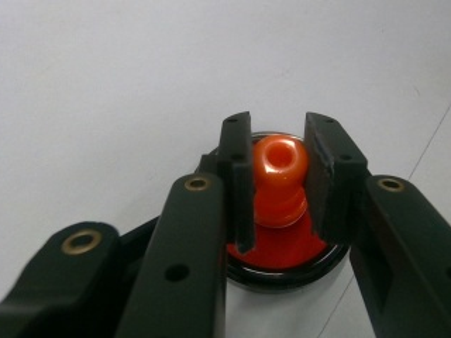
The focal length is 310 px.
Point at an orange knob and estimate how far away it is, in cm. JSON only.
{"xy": [279, 157], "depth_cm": 10.0}
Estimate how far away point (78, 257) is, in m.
0.055
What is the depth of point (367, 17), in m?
0.212
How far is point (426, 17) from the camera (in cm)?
21.5
